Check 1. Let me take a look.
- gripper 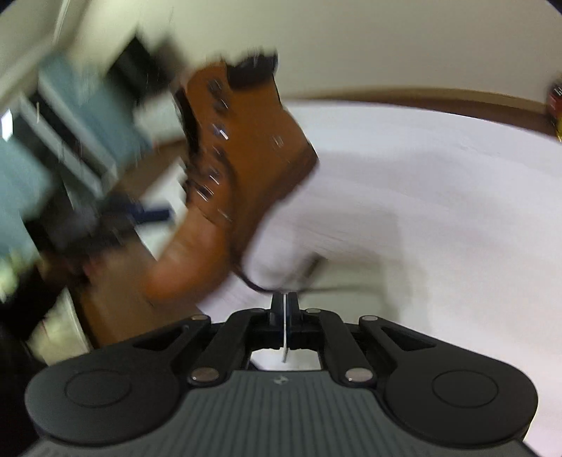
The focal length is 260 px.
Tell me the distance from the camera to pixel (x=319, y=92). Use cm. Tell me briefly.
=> Approximately 174 centimeters.
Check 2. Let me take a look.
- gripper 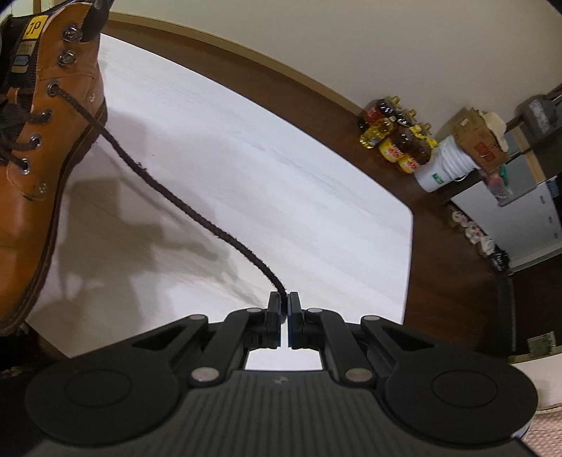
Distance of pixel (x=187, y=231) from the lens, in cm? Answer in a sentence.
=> It's roughly 21 centimeters from the lens.
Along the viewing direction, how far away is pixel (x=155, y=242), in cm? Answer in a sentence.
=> It's 19 centimeters away.
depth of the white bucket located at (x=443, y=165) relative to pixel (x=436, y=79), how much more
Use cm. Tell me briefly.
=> By about 28 centimeters.
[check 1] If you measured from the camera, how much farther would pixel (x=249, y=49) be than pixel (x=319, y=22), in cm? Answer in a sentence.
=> I'd say 40 centimeters.
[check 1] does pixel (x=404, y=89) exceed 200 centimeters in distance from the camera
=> no
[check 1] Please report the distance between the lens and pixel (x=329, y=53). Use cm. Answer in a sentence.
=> The camera is 140 centimeters from pixel (x=329, y=53).
